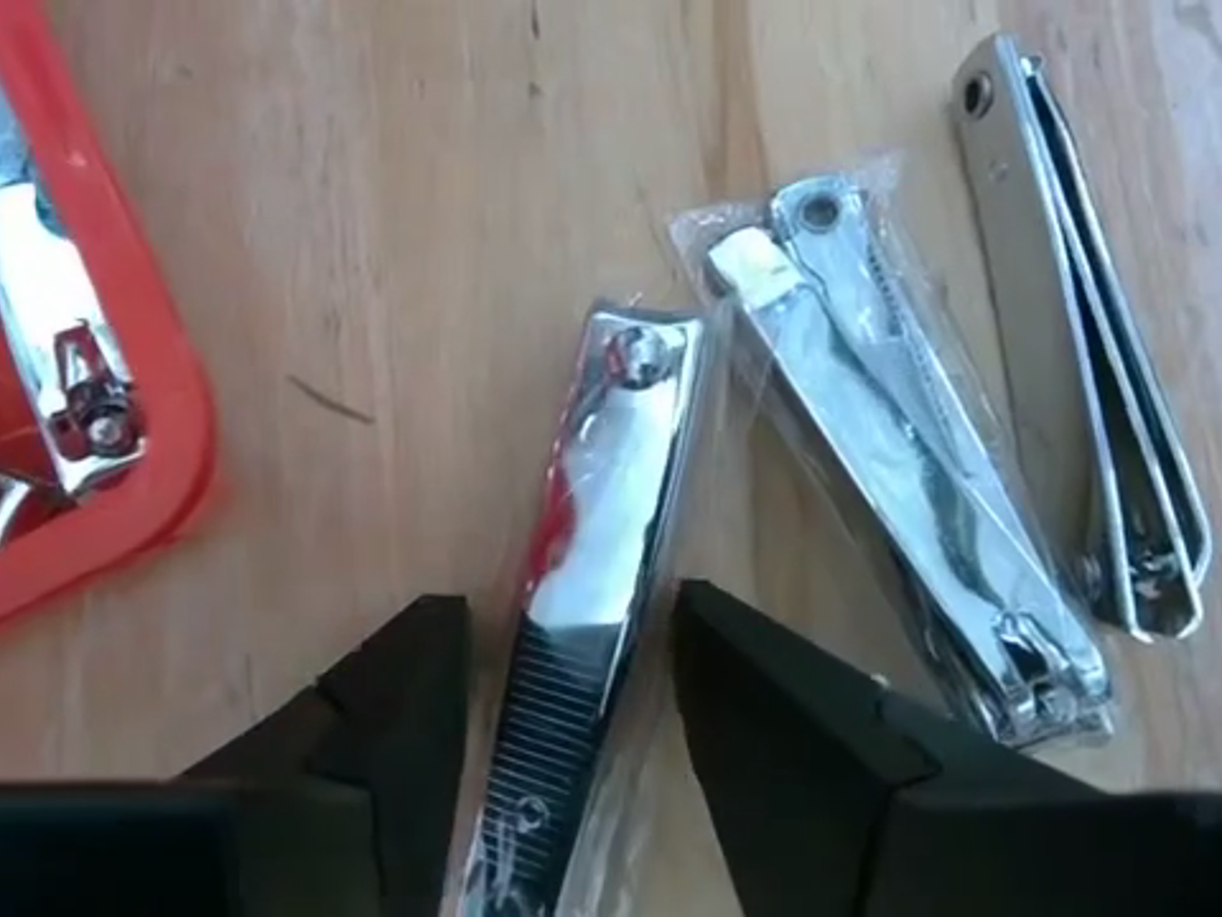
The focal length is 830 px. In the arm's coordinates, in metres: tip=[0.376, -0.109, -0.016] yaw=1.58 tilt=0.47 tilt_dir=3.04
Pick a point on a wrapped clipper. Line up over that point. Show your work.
Wrapped clipper: at (599, 513)
Going straight down, the gripper lands at: (566, 612)
Offset right in the picture ~ 0.001 m
Offset up in the picture ~ 0.012 m
Picture right, in the arm's axes = (cos(yaw), sin(yaw)) = (cos(1.58), sin(1.58)) = (-0.009, 1.000)
Picture up, in the arm's axes = (-sin(yaw), cos(yaw)) = (-1.000, -0.009)
Move = offset right * picture right + offset up * picture up = 0.001 * (-0.009, 1.000) + 0.012 * (-1.000, -0.009) = (-0.012, 0.001) m
New position = tip + move = (0.376, -0.109) + (-0.012, 0.001) = (0.364, -0.108) m
Distance to move = sqrt((-0.012)**2 + 0.001**2) = 0.012 m
Lined up already (within 0.02 m)? 0.012 < 0.02, so yes
